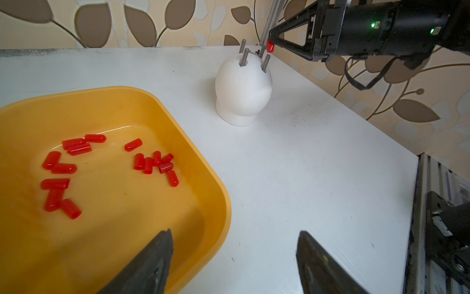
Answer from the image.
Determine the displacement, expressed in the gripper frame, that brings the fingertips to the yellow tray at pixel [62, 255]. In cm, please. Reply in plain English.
Relative to the jaws and in their own frame, the yellow tray at pixel [62, 255] is 16.7 centimeters to the left, 7.2 centimeters down and 3.5 centimeters forward.
